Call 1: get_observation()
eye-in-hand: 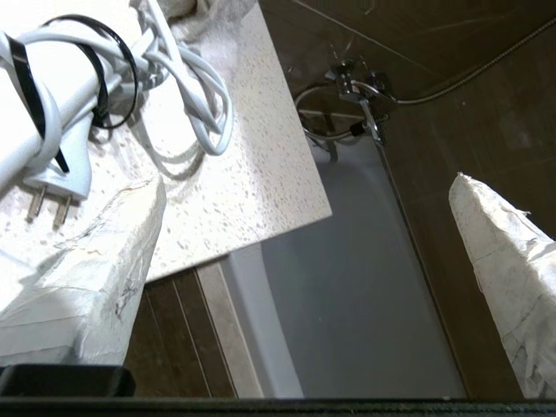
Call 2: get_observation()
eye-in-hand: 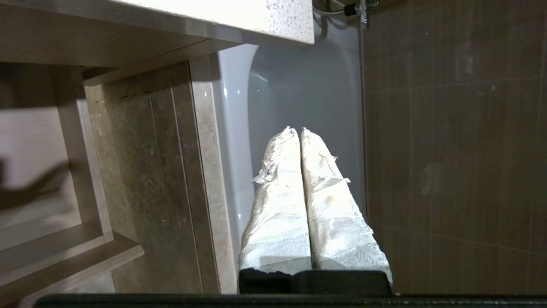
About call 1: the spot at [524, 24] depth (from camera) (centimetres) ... 83.1
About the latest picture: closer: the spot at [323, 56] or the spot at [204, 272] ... spot at [204, 272]
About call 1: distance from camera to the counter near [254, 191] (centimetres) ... 31.3
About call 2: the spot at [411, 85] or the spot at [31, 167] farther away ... spot at [411, 85]
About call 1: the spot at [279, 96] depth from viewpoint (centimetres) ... 38.5
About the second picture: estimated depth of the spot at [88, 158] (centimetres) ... 57.6
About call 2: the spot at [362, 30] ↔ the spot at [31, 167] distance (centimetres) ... 113.1
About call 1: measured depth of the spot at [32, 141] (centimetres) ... 15.1
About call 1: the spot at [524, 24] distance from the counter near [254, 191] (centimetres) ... 86.8
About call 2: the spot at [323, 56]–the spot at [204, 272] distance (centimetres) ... 72.1
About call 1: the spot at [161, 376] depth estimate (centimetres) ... 66.1
